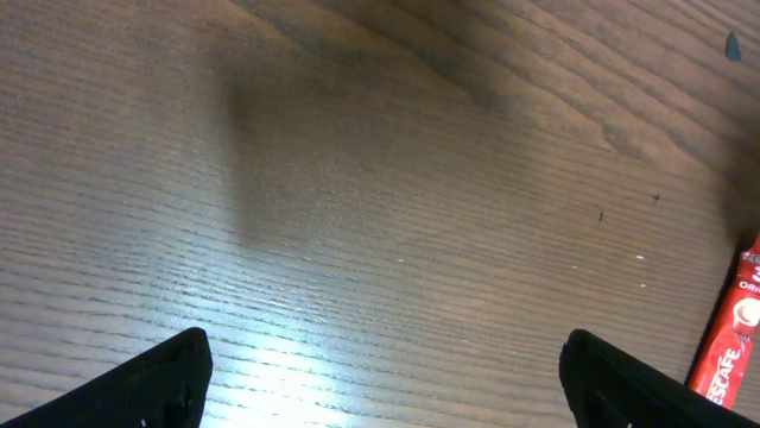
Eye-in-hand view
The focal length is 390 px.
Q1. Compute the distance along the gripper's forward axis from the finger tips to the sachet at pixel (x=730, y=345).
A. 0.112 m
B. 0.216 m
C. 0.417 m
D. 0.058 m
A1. A

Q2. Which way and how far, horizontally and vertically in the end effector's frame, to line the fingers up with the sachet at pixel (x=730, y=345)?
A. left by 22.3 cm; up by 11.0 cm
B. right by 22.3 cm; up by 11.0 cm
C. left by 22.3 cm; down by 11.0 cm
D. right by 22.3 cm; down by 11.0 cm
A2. D

